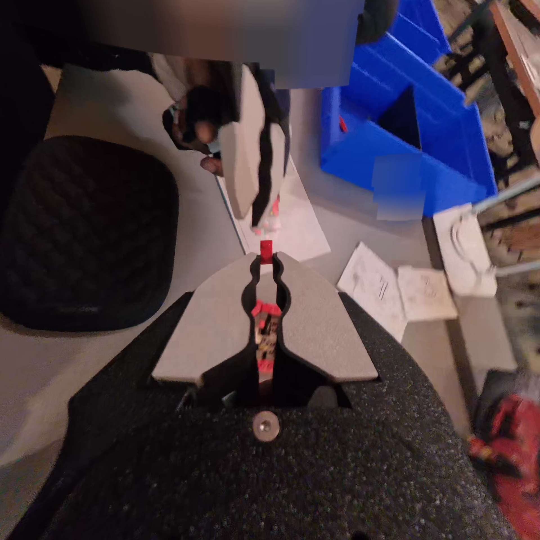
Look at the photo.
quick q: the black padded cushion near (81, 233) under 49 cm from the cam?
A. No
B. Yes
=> B.
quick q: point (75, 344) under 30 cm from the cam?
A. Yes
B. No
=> A.
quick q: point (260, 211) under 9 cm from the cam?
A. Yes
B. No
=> B.
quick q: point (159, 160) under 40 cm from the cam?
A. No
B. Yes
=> B.
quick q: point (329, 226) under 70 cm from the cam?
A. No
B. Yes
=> B.
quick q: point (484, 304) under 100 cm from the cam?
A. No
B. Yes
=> B.
